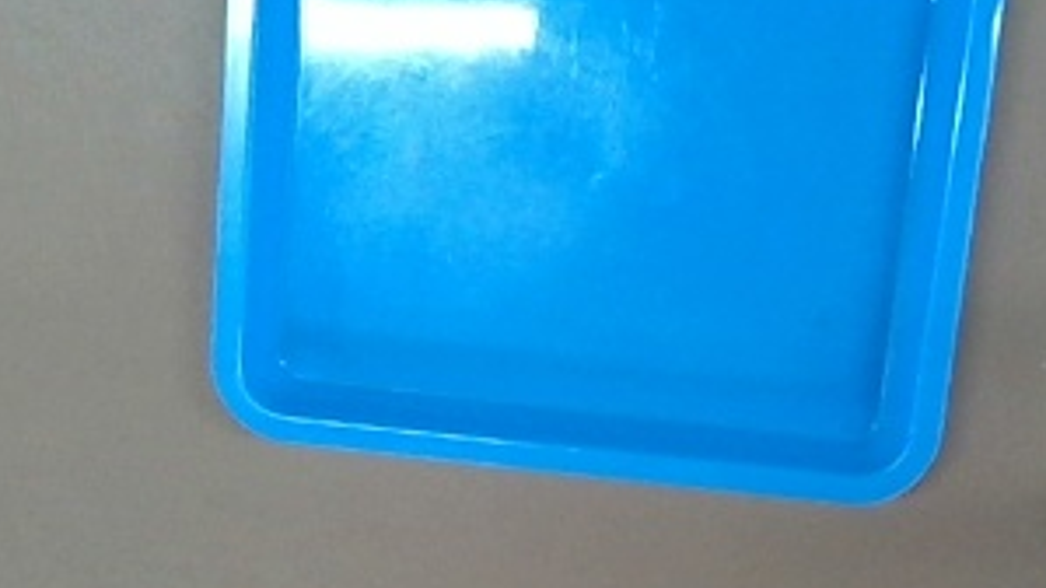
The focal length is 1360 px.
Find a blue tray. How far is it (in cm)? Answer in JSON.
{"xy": [599, 183], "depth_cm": 62.5}
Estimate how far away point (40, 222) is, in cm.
63.4
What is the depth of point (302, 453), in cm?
65.3
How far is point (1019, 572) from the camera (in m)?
0.658
